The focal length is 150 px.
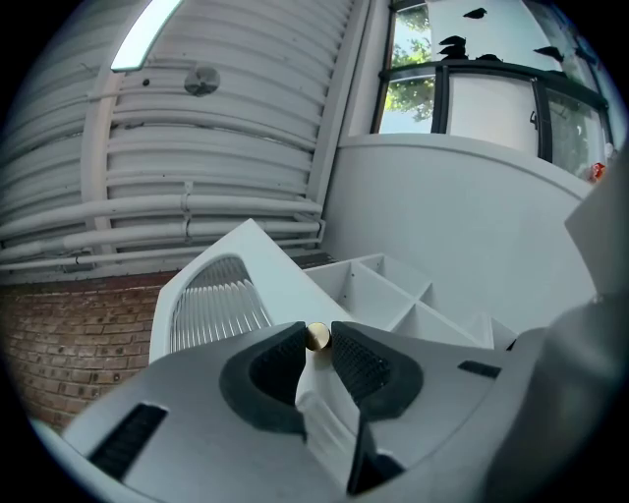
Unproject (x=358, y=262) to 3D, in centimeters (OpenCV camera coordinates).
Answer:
(19.2, 6.7, 66.7)

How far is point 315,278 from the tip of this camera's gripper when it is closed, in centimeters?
45.4

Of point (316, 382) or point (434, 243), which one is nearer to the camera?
point (316, 382)

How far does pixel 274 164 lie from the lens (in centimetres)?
120.8

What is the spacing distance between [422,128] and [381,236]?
1049 millimetres

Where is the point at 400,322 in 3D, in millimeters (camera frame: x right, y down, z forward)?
(277, 246, 422)

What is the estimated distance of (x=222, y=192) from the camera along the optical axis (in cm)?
105.2

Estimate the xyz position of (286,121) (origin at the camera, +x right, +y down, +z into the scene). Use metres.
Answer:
(-0.268, -1.134, 1.071)

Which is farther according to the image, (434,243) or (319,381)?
(434,243)

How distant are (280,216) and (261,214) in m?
0.221

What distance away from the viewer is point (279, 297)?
13.9cm

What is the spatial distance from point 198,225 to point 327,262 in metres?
1.031

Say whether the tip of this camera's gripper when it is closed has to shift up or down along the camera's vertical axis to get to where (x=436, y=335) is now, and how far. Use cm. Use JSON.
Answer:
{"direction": "down", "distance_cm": 24.4}

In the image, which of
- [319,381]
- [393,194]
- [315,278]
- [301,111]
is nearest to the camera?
[319,381]

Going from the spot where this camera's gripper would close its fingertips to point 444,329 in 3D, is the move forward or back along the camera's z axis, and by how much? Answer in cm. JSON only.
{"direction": "forward", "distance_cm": 25.2}

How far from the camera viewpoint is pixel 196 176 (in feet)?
2.842

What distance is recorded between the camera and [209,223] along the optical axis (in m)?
0.773

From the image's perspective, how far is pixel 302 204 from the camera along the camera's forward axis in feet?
3.575

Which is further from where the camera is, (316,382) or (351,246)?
(351,246)

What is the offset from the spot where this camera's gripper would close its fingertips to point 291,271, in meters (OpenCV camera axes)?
(-0.035, -0.029, 0.044)

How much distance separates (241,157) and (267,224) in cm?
63.5

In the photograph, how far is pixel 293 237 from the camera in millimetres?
1261

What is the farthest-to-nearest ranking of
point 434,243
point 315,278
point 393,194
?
1. point 393,194
2. point 434,243
3. point 315,278

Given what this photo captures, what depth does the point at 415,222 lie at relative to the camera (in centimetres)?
80.8

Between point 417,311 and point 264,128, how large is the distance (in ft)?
5.095

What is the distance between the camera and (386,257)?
2.716 feet

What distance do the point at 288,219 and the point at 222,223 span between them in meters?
0.740
